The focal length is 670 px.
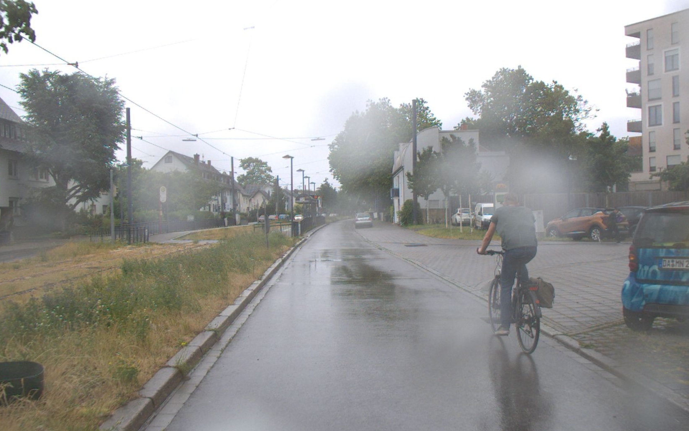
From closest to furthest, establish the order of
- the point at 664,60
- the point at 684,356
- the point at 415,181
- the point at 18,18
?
1. the point at 18,18
2. the point at 684,356
3. the point at 415,181
4. the point at 664,60

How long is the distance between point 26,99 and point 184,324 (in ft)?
158

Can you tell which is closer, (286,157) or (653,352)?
(653,352)

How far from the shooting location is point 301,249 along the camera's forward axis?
93.5 feet

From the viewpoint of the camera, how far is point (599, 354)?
7.20 metres

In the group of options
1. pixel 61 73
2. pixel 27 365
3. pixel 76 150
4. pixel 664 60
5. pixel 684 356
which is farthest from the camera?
pixel 664 60

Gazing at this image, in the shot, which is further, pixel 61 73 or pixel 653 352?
pixel 61 73

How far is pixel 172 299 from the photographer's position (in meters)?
9.21

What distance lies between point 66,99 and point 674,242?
49.4 meters

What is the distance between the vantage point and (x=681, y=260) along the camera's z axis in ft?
25.7

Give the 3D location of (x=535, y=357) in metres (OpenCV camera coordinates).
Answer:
(2.00, 1.41, 7.04)

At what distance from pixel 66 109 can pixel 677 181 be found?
43531 mm

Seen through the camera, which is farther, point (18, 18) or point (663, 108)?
point (663, 108)

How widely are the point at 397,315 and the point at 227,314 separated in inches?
98.1

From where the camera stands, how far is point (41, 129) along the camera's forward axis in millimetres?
49518

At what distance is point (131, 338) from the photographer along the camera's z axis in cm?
687

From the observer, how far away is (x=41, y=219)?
5143 cm

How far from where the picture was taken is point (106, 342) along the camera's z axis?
6.91 metres

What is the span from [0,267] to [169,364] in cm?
1764

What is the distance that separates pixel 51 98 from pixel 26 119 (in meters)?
2.30

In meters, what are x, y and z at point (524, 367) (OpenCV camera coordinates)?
(2.02, 1.64, 7.59)

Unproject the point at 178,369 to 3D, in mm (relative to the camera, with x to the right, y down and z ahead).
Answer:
(-1525, 1348, 6179)

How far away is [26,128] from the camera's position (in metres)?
49.7
